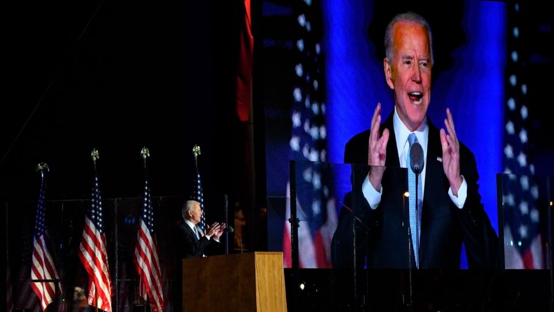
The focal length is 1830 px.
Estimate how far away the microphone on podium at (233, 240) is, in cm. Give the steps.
Opposite edges: (228, 224), (228, 253)
Actual span ≈ 25.2 cm
Span in the image = 253 - 224 = 29 px
Depth = focal length * actual span / span in the image = 1830 * 25.2 / 29 = 1590.2 cm
